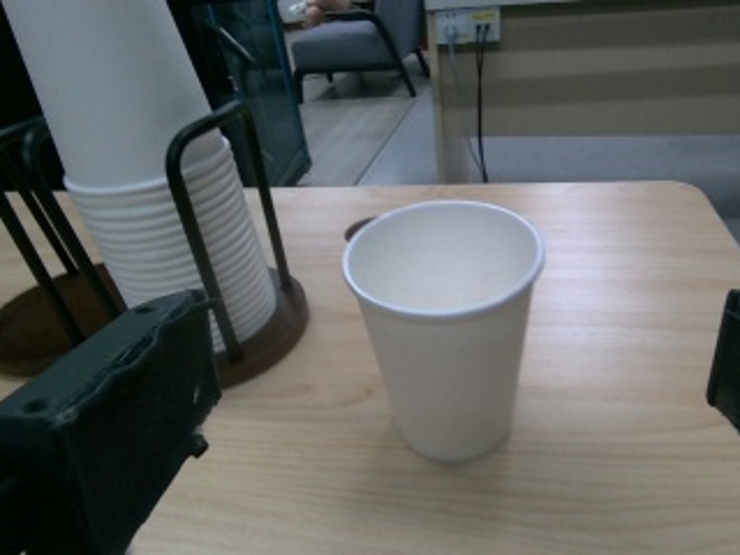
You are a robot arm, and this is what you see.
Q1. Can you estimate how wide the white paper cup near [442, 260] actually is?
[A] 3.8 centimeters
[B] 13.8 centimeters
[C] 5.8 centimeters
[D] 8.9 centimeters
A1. [C]

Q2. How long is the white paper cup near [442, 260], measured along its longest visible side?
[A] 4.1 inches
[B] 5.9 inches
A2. [A]

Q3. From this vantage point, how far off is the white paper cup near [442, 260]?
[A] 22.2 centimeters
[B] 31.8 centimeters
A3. [A]

